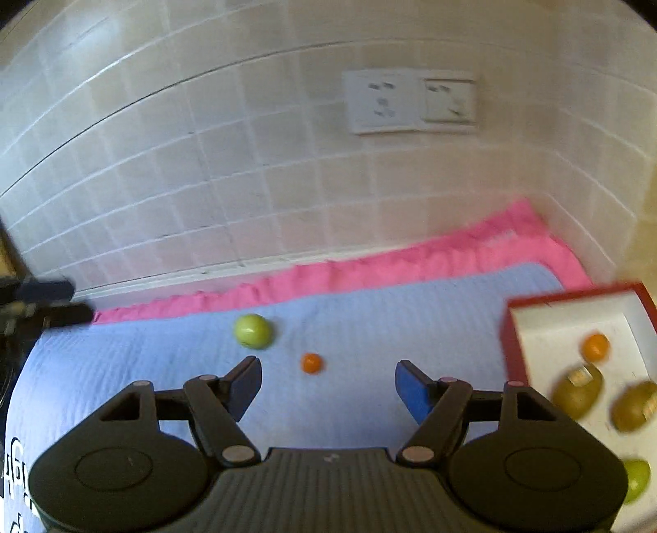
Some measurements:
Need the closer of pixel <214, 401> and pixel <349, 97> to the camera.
Pixel <214, 401>

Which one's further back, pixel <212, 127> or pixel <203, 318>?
Pixel <203, 318>

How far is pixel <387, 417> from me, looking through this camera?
29.9 cm

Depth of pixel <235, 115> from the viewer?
32.6 cm

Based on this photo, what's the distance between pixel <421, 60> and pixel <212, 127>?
27.2 cm

